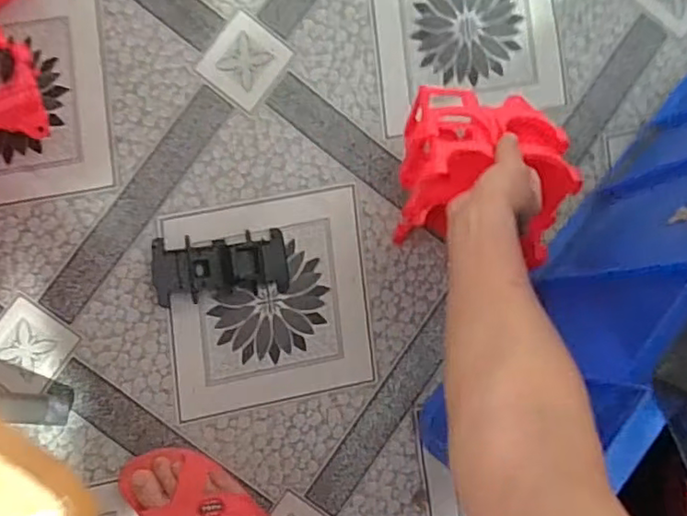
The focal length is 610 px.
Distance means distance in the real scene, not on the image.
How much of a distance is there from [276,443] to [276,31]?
1.535 feet

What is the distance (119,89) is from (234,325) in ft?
0.96

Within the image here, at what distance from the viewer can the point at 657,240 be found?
55.4 centimetres

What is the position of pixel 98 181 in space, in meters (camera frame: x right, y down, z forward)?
(-0.272, -0.085, 0.664)

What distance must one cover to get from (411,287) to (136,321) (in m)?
0.31

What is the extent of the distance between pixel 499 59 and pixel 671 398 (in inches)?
20.90

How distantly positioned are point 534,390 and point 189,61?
1.732 ft

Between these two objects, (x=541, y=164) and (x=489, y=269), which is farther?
(x=541, y=164)

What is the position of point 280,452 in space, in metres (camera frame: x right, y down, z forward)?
(-0.071, 0.218, 0.677)

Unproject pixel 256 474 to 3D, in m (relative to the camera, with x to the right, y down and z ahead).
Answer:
(-0.097, 0.241, 0.667)

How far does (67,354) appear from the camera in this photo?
64.6cm

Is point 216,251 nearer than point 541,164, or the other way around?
point 541,164

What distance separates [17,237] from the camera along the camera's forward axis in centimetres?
64.1

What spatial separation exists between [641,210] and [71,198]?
585 millimetres

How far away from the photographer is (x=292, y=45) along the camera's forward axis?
71.5cm

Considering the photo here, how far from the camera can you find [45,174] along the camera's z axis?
2.141ft

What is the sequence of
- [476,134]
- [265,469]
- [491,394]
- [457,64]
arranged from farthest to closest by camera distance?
[457,64], [265,469], [476,134], [491,394]

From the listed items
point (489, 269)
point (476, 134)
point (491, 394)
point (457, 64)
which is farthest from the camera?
point (457, 64)

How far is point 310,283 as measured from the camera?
2.304ft

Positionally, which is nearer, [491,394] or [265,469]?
[491,394]

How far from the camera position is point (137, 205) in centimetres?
67.1

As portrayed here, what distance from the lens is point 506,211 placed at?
0.51 metres

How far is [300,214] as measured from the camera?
0.71 meters
